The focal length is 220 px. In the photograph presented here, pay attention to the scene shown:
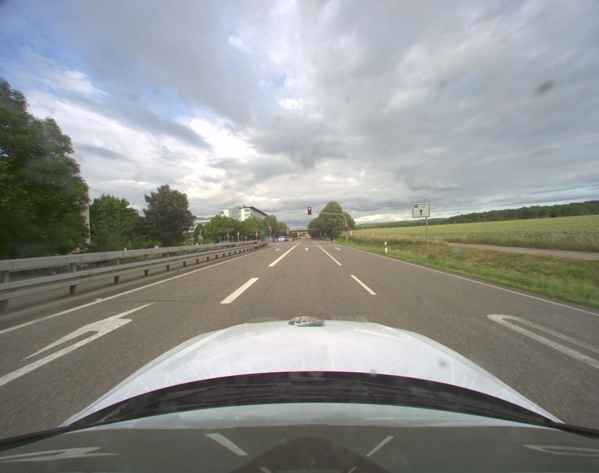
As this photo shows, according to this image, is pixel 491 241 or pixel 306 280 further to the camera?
pixel 491 241

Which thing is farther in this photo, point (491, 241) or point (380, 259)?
point (491, 241)

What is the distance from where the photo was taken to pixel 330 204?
78819 millimetres

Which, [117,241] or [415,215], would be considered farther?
[117,241]

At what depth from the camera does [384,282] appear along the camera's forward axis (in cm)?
720

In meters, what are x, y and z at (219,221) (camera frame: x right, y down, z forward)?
(-29.01, -4.72, 77.22)

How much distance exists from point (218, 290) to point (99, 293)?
307 centimetres

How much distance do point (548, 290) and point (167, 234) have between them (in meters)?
33.2

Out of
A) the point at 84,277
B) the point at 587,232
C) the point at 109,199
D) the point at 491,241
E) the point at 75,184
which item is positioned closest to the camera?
the point at 84,277

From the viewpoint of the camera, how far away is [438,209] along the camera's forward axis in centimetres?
1361

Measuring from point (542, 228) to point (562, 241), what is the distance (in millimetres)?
7166

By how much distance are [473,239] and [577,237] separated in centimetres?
670

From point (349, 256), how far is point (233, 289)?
1112 cm

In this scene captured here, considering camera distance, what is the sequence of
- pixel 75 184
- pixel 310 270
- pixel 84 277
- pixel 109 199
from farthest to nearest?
1. pixel 109 199
2. pixel 75 184
3. pixel 310 270
4. pixel 84 277

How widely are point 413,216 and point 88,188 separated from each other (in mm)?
22900

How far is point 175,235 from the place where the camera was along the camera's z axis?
31.0 m

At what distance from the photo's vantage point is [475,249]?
14.1 meters

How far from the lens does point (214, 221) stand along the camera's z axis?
7660 cm

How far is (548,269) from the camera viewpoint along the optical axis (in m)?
8.85

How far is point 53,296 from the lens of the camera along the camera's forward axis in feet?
22.2

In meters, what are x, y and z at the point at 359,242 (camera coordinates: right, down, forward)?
(10.29, 1.32, 41.54)

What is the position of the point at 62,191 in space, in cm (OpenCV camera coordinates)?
(-1527, -274, 1419)

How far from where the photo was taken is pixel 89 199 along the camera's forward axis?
17266 millimetres
